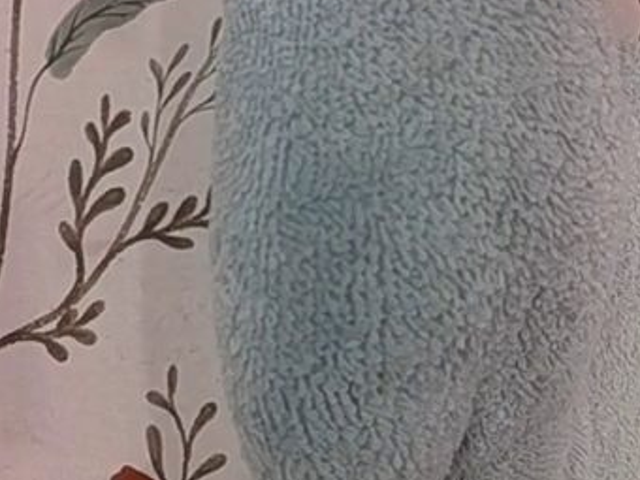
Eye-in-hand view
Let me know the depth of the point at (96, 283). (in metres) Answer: 0.114m
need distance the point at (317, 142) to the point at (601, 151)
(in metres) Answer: 0.039m
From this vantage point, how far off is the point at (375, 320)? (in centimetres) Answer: 7.5cm
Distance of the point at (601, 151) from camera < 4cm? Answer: no
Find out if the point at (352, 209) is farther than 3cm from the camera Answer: yes
